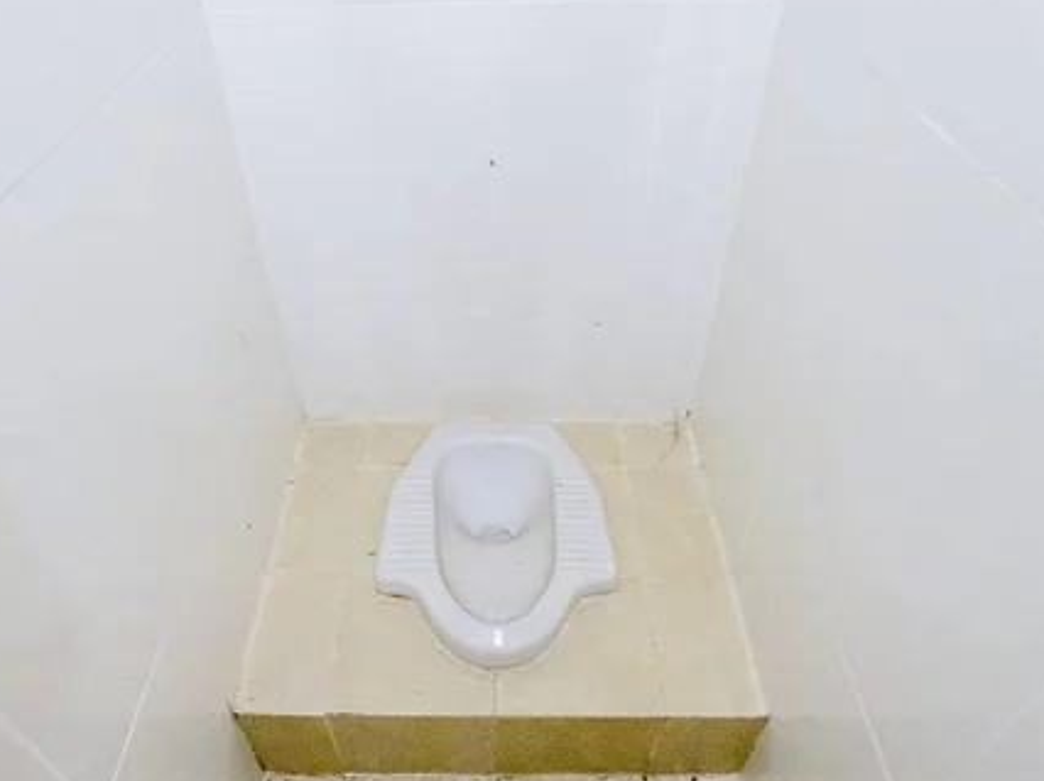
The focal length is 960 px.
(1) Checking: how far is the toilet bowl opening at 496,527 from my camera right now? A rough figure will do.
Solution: 195 cm
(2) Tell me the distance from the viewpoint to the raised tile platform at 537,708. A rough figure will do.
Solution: 157 cm
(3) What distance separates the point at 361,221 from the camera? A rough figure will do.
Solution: 171 cm
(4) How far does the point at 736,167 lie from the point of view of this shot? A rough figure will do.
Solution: 162 cm
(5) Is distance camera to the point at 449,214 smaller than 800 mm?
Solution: No
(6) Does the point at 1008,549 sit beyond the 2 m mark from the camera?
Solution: No
